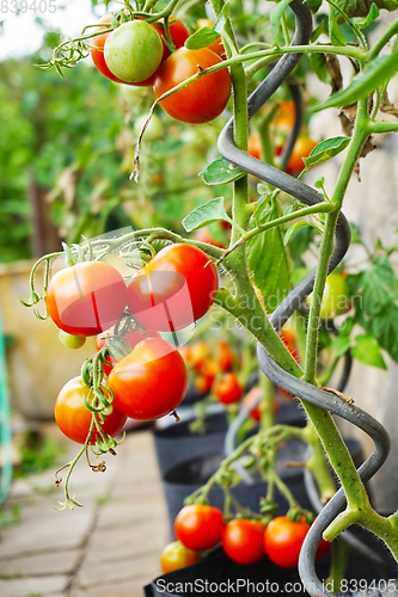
Operator: the camera and the cluster of tomatoes near [139, 344] less than 30 cm apart?
Robot: No.
Operator: the camera and the green unripe tomato near [133, 51] less than 20 cm apart?
Robot: No.
Operator: the camera and the green leaf near [270, 260] less than 27 cm apart?
Robot: No.
